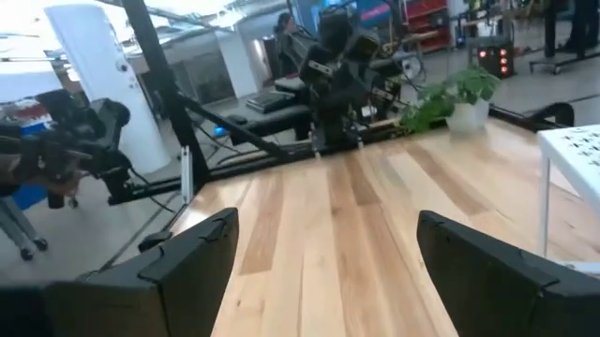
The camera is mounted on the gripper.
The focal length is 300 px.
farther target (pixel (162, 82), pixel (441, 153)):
pixel (162, 82)
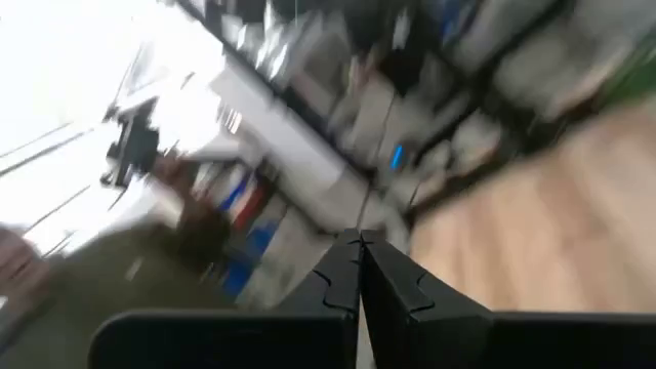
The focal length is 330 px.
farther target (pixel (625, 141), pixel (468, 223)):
pixel (468, 223)
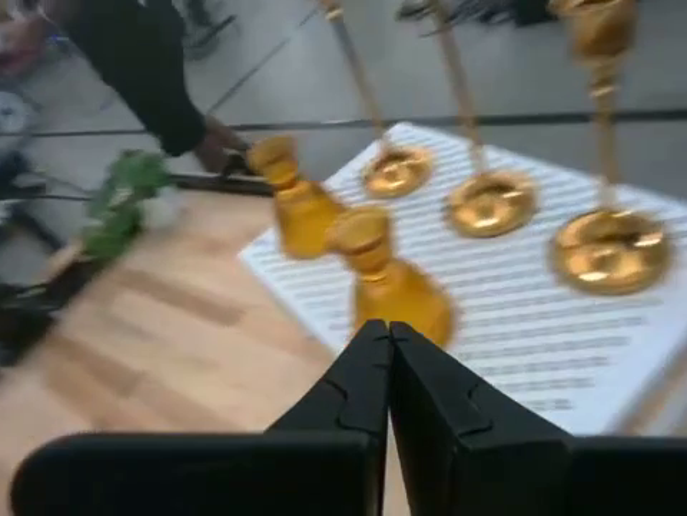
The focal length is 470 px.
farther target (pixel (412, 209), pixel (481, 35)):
pixel (481, 35)
